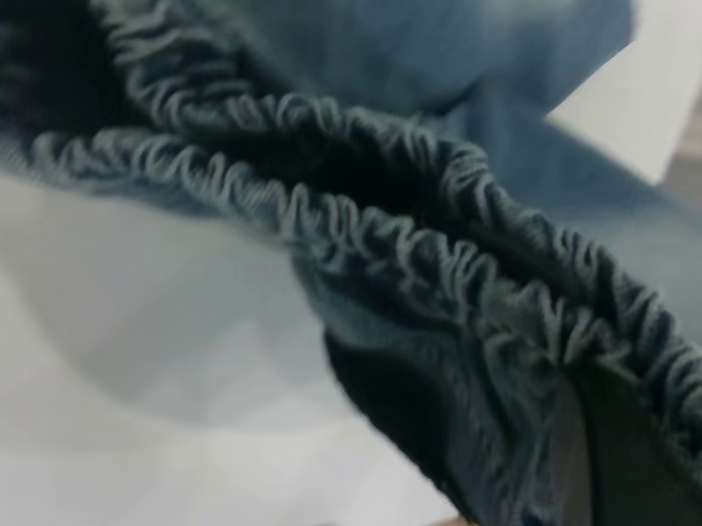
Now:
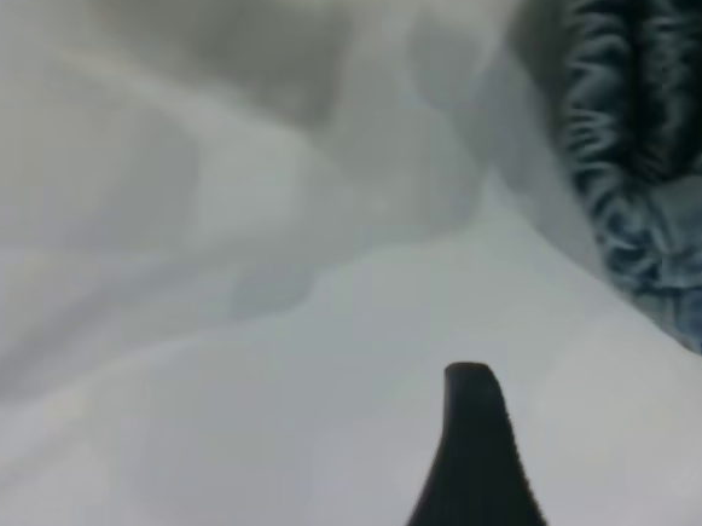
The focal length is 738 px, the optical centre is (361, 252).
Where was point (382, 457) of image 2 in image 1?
out of view
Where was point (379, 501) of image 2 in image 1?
out of view
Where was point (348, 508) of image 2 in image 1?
out of view
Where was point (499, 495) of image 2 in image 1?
on the gripper
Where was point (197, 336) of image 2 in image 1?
out of view
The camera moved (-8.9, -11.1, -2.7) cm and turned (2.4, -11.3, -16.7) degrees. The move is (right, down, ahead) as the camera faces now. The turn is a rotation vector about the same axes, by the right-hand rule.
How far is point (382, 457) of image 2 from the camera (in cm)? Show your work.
Same point in image 1: out of view, so can't triangulate
Depth ≈ 21.2 cm
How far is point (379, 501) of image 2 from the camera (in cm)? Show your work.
Same point in image 1: out of view, so can't triangulate
Depth ≈ 22.4 cm
